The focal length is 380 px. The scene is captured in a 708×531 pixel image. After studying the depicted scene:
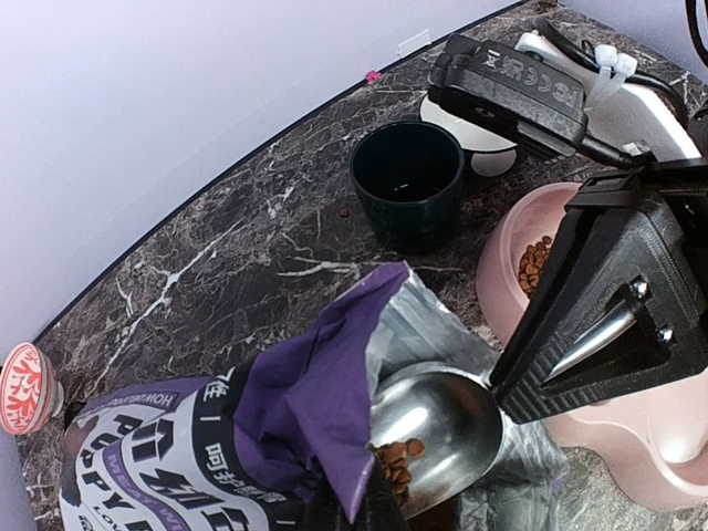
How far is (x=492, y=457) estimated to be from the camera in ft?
0.429

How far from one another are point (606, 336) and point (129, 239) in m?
0.512

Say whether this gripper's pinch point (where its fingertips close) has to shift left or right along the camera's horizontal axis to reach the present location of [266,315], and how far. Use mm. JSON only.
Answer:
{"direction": "left", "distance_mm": 75}

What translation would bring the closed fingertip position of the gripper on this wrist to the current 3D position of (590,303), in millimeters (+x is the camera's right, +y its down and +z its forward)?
(75, -42, 10)

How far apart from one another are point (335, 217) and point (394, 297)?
238 mm

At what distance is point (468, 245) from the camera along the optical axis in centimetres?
32.6

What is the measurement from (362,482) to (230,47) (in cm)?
43.3

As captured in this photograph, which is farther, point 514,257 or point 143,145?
point 143,145

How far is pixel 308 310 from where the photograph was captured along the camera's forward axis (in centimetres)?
33.7

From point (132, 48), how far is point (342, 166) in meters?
0.264

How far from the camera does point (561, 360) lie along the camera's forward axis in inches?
4.49

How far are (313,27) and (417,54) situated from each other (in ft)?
0.588

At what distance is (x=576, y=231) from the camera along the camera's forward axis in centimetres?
12.1

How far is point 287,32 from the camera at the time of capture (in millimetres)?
387

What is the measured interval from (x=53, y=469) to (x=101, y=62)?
1.525ft

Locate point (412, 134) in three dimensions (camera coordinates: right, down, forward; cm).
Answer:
(5.6, -11.1, 30.3)

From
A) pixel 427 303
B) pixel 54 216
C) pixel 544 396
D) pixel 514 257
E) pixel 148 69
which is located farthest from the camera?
pixel 54 216

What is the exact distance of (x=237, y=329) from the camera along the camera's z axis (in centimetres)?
34.5

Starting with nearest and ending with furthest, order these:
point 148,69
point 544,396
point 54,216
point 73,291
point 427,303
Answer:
point 544,396 < point 427,303 < point 148,69 < point 54,216 < point 73,291

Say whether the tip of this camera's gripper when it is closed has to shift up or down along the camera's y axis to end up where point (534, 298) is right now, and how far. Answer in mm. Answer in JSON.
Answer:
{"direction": "up", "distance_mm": 42}

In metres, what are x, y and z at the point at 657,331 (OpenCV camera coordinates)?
(0.104, 0.021, 0.095)

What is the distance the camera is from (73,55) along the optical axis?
10.49 inches

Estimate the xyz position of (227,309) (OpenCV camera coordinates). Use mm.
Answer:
(-115, 41, 358)

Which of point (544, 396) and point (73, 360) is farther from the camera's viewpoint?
point (73, 360)

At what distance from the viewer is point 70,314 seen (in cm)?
41.6

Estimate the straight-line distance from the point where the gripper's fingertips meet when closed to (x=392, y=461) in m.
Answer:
0.049
